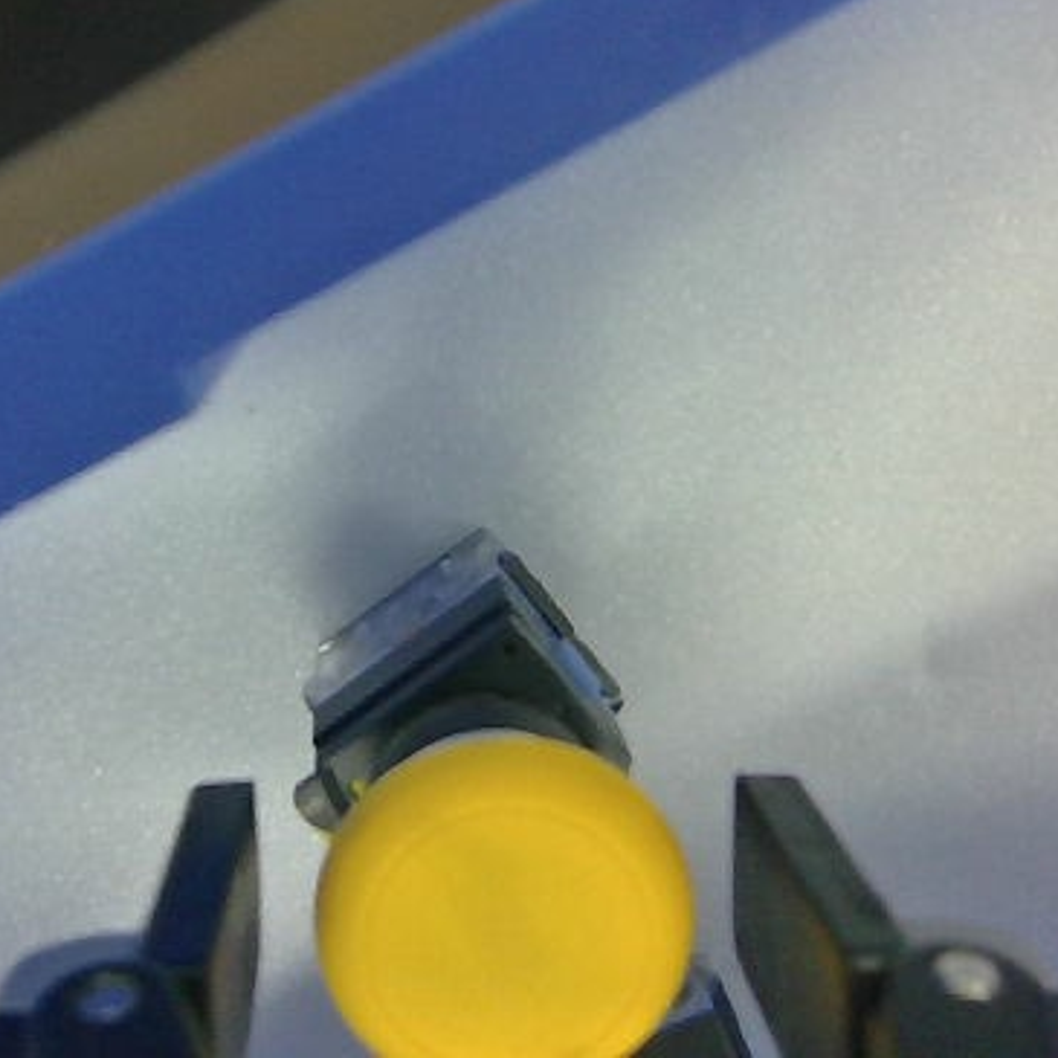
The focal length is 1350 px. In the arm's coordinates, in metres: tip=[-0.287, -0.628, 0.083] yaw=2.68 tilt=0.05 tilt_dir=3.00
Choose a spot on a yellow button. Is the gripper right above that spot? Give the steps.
Yellow button: at (508, 911)
Going straight down, the gripper lands at: (493, 847)
Offset right in the picture: about -0.002 m
Offset up in the picture: about 0.010 m (measured in the arm's xy plane; from this camera angle, the point appears below the landing spot)
Picture right, in the arm's axes = (cos(yaw), sin(yaw)) = (cos(2.68), sin(2.68)) = (-0.895, 0.445)
Picture up, in the arm's axes = (-sin(yaw), cos(yaw)) = (-0.445, -0.895)
Move = offset right * picture right + offset up * picture up = -0.002 * (-0.895, 0.445) + 0.010 * (-0.445, -0.895) = (-0.003, -0.010) m
Target = tip + move = (-0.287, -0.628) + (-0.003, -0.010) = (-0.290, -0.638) m
Distance to move = sqrt((-0.003)^2 + (-0.010)^2) = 0.010 m
Lined up (within 0.02 m)? 0.010 < 0.02, so yes
